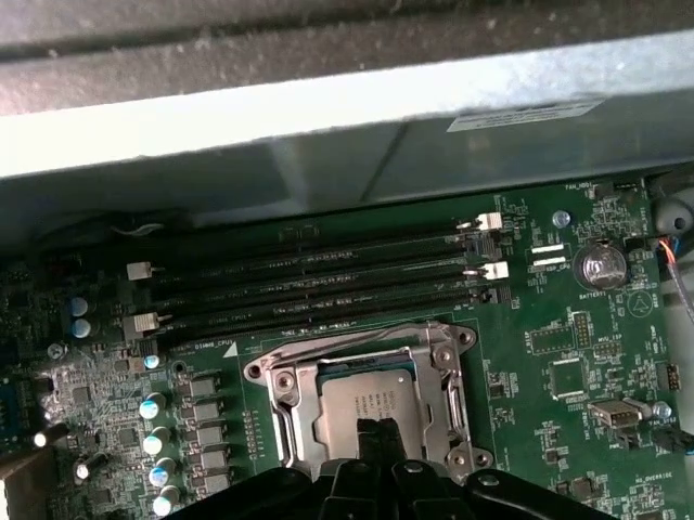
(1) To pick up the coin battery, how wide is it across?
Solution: Approximately 2.3 centimetres.
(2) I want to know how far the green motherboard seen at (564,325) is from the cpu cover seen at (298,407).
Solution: I'd say 12.6 centimetres.
